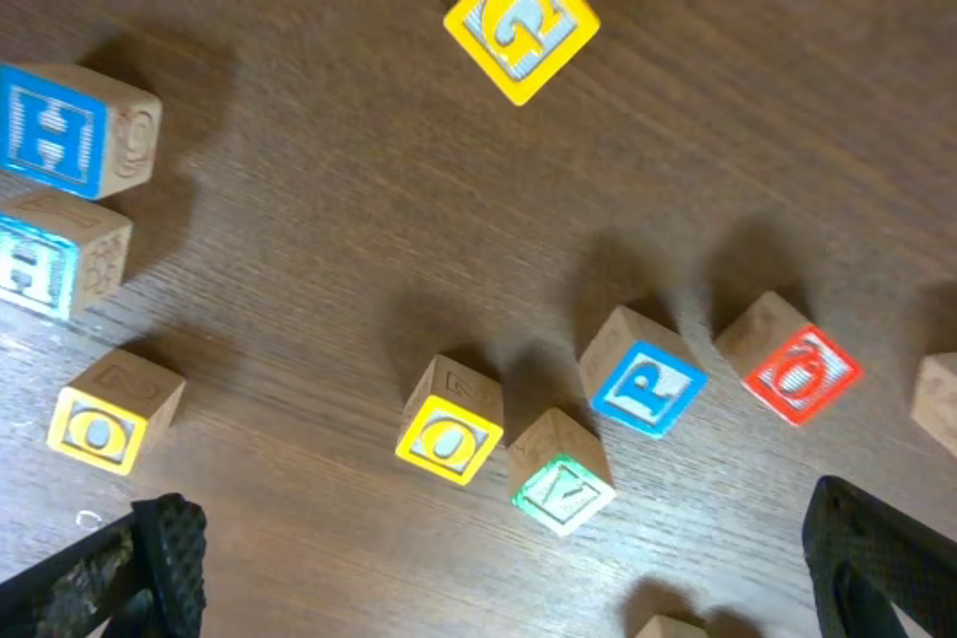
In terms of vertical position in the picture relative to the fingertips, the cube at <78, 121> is further up.
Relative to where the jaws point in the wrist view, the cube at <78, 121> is 2.0 inches up.
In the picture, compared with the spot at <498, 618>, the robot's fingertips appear higher.
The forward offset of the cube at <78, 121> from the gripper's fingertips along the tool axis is 4.0 inches.
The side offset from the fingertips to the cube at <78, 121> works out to 4.6 inches to the left.
